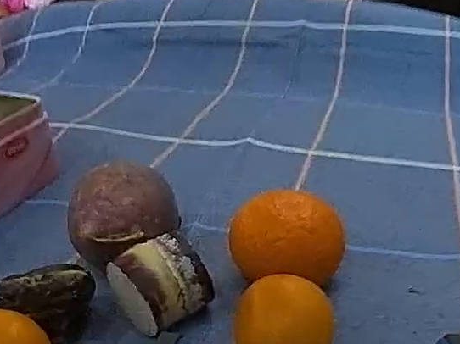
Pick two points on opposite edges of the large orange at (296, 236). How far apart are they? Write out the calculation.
Physical size ≈ 4.6 cm
Edges: (228, 232), (344, 240)
Size in the image = sqrt((344 - 228)^2 + (240 - 232)^2) = 116 px
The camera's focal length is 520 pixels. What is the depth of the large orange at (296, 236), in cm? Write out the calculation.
Distance = focal length * physical size / size in the image = 520 * 4.6 / 116 = 20.6 cm
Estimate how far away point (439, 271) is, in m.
0.22
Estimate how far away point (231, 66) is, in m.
0.44
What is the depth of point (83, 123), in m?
0.36
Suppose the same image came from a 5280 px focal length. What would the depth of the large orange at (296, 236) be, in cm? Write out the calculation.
Distance = focal length * physical size / size in the image = 5280 * 4.6 / 116 = 209.4 cm
